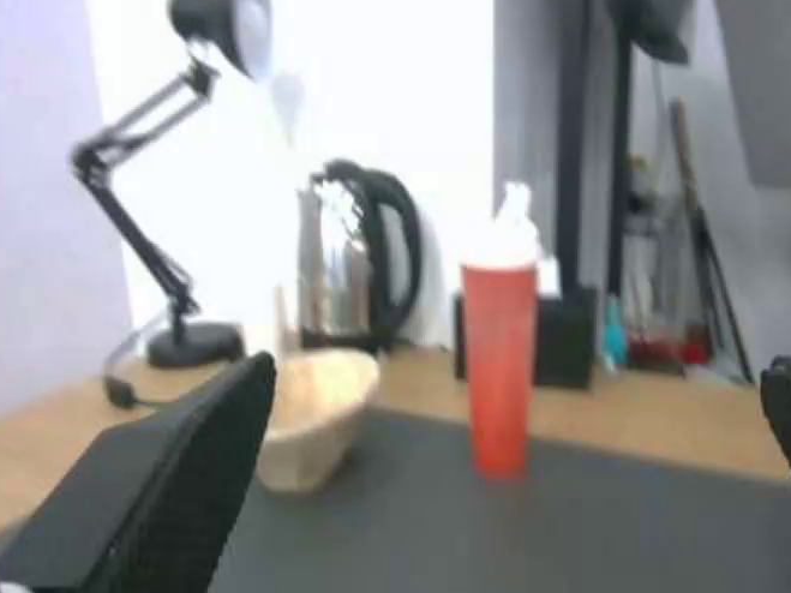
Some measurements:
the bowl @ <324, 387> z-depth - 70 centimetres
the red cup @ <501, 297> width (real) - 7 centimetres
distance the bowl @ <324, 387> to the red cup @ <501, 297> - 26 centimetres
the red cup @ <501, 297> depth value - 55 centimetres
